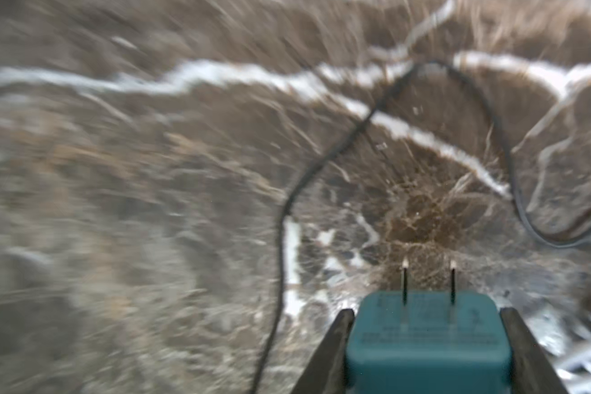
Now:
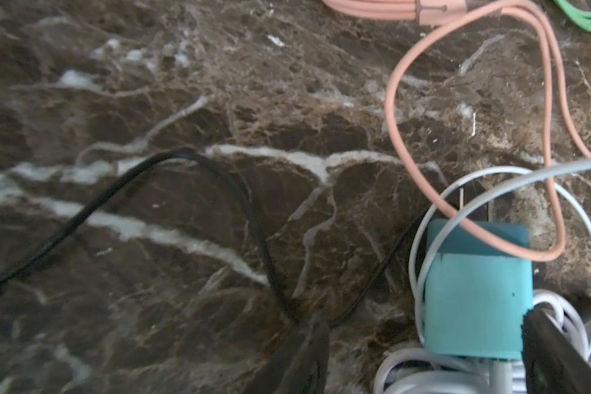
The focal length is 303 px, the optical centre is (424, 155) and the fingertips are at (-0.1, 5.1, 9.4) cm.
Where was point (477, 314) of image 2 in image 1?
out of view
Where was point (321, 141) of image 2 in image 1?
[565, 50]
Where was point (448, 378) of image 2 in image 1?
out of view
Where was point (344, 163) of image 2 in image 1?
[586, 79]
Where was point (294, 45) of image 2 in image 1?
out of view
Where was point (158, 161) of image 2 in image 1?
[417, 70]
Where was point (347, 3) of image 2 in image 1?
out of view
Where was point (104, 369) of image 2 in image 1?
[387, 238]
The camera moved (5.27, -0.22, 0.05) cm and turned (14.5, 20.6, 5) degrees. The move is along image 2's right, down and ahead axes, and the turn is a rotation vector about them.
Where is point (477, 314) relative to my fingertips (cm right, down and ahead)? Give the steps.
Match in image 1: out of view, so can't triangulate
Depth ≈ 11.0 cm
Right of the camera ≈ 1.9 cm
Down from the camera ≈ 5.4 cm
From the fingertips = (right, down, depth) - fingertips = (1.9, 5.4, 11.0) - (-0.1, 5.1, 9.4) = (2.0, 0.3, 1.6) cm
Between the fingers? maybe
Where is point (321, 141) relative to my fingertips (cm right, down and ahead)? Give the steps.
Match in image 1: (565, 50)
Lens distortion: small
With the camera's turn undone = (565, 50) rotated by (-14.5, -20.6, -5) degrees = (438, 131)
Disparity in x = 438 - 321 = 117 px
Pixels from centre = 438 - 424 = 14 px
Depth = (focal length * move right - pixels from centre * move ahead) / disparity = (303 * 5.27 - 14 * 0.05) / 117 = (1596.81 - 0.7) / 117 = 1596.11 / 117 = 13.6 cm
Right of the camera = (x - centre x) * depth / focal length = (321 - 424) * 13.6 / 303 = -4.6 cm
Down from the camera = (y - centre y) * depth / focal length = (141 - 155) * 13.6 / 303 = -0.6 cm
From the fingertips = (right, down, depth) - fingertips = (-4.6, -0.6, 13.6) - (-0.1, 5.1, 9.4) = (-4.5, -5.7, 4.2) cm
Between the fingers? no
